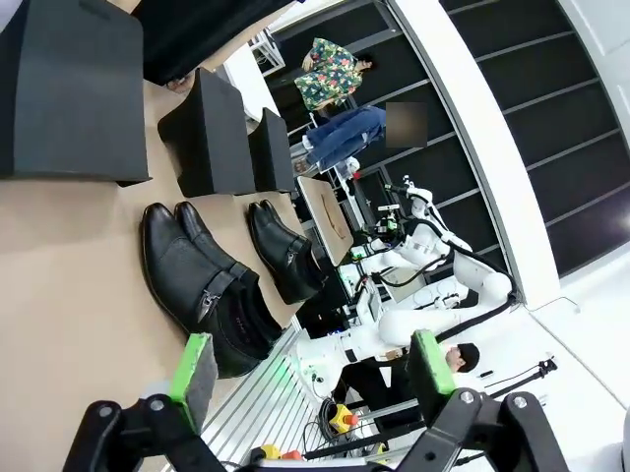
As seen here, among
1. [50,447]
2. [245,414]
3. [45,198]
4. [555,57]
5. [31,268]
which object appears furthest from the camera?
[555,57]

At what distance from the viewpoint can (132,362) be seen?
0.357 m

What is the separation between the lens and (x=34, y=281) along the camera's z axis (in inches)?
10.62

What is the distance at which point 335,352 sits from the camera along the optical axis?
108.3 cm

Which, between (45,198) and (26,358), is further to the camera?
(45,198)

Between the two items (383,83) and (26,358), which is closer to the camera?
(26,358)

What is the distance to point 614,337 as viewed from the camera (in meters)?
2.673

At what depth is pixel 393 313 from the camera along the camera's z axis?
1.072 meters

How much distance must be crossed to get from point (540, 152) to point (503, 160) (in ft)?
2.025

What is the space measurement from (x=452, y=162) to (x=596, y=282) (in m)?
2.693

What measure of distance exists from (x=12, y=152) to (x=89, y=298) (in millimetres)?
178

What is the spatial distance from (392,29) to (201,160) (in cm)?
501.9

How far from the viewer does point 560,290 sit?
4167mm

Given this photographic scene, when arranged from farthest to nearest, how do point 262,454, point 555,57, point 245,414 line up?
point 555,57
point 245,414
point 262,454

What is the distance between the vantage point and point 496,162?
13.992ft

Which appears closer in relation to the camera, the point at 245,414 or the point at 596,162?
the point at 245,414

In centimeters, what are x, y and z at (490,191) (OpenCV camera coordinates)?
(234.9, -67.2, 434.2)

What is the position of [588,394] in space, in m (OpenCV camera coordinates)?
(2.453, 1.376, 2.306)

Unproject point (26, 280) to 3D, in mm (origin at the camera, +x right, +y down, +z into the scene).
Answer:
(-275, 37, 260)

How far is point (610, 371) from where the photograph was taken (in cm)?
234.3

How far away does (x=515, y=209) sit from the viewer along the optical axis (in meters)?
4.266

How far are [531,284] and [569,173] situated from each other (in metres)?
1.679

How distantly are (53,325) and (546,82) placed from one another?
220.68 inches
